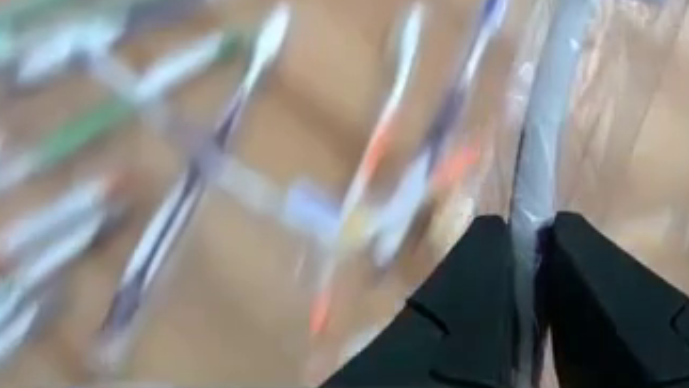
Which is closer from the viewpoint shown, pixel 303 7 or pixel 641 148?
pixel 641 148

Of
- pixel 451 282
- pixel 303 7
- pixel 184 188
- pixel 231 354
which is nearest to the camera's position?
pixel 451 282

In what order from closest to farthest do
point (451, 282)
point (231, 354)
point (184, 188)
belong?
point (451, 282) < point (231, 354) < point (184, 188)

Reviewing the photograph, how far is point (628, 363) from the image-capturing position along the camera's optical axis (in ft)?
0.209

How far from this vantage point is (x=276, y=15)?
0.407 meters

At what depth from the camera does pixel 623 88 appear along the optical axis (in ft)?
1.219

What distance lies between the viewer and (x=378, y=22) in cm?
40.0

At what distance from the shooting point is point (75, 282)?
369mm

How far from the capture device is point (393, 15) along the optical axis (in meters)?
0.400

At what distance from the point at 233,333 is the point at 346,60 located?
156 mm

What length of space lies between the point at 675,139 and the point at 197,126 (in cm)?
26.0

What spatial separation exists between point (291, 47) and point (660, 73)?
0.212 m

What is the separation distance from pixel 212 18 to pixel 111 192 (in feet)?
0.366

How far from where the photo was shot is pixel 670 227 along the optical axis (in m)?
0.343

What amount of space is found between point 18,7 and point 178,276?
0.186 m

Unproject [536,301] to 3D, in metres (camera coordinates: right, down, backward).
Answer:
(0.028, 0.016, -0.099)

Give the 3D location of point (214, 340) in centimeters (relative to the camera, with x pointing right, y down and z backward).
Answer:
(-5.9, 6.8, -35.3)

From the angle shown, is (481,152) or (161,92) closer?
(481,152)

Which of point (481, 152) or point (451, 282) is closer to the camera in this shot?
point (451, 282)

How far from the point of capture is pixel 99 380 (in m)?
0.353

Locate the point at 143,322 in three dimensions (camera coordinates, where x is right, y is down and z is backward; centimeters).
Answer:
(-9.2, 6.0, -35.9)

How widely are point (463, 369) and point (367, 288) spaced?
289mm

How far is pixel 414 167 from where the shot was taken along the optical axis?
0.362 m
